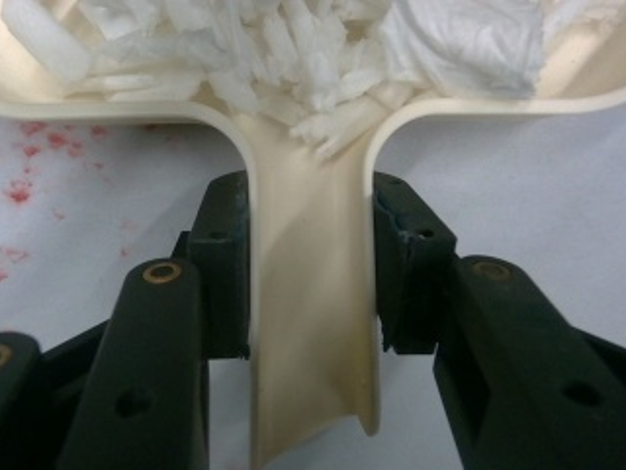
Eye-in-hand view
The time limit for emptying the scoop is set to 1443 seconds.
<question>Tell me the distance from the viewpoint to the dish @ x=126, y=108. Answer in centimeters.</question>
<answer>approximately 8.1 centimetres</answer>
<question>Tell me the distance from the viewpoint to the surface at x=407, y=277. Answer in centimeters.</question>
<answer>approximately 7.7 centimetres</answer>
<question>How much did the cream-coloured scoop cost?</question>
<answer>The photo doesn't show what the scoop cost, so I can't tell.</answer>
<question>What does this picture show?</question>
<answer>A dark two-fingered gripper holds the handle of a cream-coloured scoop filled with white scraps and crumpled material, above a pale surface with red marks.</answer>
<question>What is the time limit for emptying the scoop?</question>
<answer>1443 seconds</answer>
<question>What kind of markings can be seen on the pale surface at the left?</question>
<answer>It has scattered, irregular red spots and smudges.</answer>
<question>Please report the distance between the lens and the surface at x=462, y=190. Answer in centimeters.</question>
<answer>approximately 11.4 centimetres</answer>
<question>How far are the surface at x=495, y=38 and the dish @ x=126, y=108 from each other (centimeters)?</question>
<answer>approximately 7.7 centimetres</answer>
